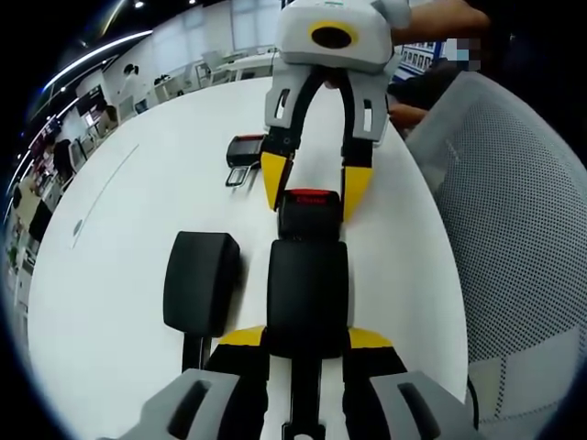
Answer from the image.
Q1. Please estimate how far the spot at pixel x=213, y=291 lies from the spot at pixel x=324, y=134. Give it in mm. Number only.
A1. 252

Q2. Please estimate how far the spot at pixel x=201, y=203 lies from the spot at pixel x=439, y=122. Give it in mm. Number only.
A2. 335

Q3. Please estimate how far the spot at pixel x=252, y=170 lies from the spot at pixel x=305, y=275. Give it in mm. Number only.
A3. 156

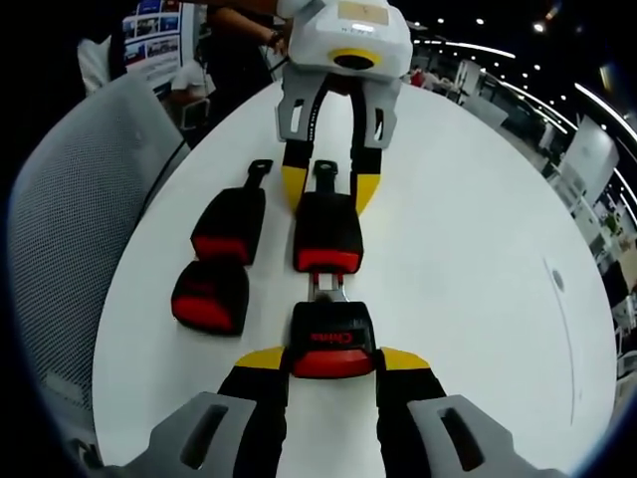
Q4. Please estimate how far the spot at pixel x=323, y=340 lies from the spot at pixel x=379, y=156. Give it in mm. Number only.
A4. 150

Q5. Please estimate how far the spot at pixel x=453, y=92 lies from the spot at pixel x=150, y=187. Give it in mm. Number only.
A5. 5683

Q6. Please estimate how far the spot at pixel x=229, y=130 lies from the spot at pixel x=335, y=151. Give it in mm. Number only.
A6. 209

